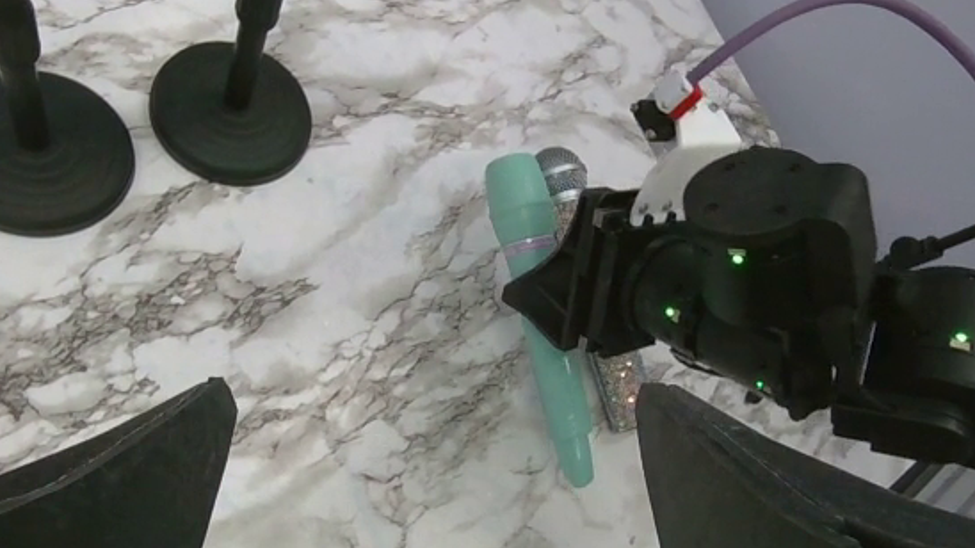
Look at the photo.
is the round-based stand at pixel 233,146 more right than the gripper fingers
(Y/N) N.
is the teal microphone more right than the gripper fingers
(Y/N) Y.
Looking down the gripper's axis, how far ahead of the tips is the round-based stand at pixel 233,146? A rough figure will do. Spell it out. Three hundred eleven millimetres.
